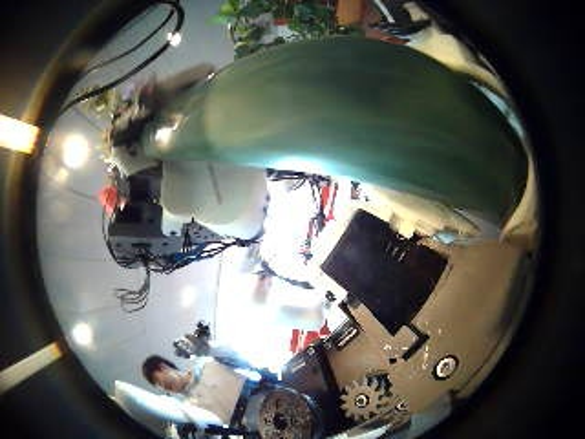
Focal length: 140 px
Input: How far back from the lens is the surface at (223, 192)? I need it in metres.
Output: About 0.078 metres from the camera.
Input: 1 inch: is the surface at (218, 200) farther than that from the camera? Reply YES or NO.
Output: YES
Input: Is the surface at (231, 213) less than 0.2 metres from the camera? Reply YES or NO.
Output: YES
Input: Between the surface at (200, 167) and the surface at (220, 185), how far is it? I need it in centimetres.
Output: Best guess: 1.7 centimetres.
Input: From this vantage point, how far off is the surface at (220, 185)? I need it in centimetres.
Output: 7.6 centimetres from the camera.
